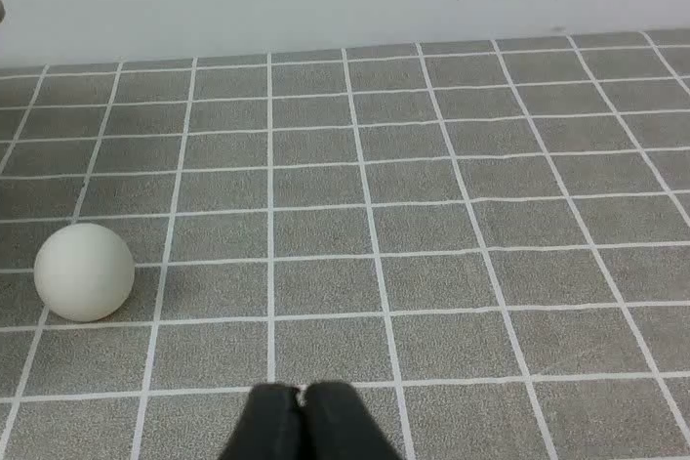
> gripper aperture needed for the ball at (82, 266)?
4.0 centimeters
